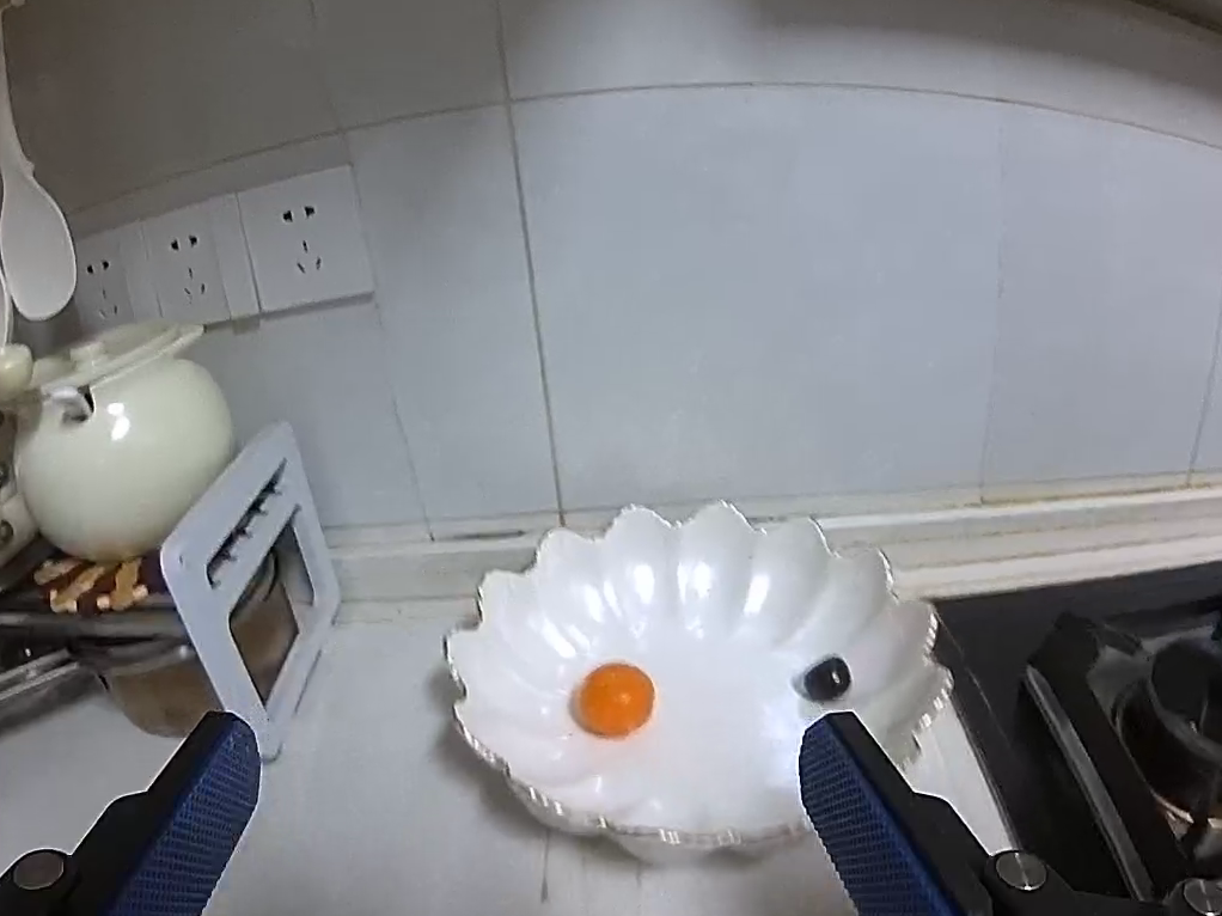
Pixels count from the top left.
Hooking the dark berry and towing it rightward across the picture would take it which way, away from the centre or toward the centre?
Away from the centre
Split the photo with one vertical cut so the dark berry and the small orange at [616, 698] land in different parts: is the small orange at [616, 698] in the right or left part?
Left
